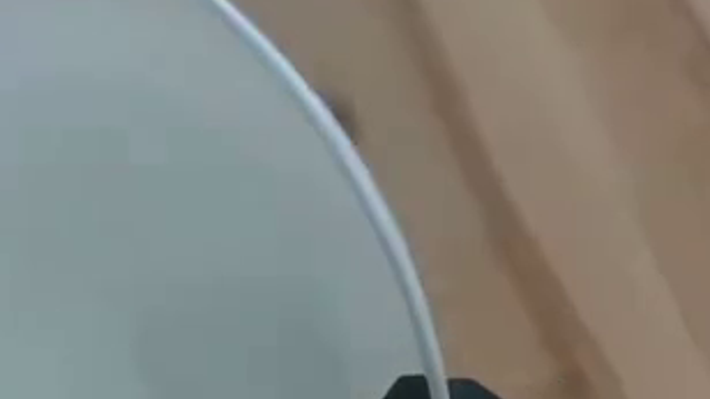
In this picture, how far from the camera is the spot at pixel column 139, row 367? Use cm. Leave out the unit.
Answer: 14
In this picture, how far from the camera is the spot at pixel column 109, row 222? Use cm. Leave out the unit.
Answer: 14
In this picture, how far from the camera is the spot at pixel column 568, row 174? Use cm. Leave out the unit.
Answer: 31
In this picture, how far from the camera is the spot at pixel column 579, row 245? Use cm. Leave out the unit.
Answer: 30
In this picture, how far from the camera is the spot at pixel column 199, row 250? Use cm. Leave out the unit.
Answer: 13
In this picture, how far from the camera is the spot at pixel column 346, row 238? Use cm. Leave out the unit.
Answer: 12
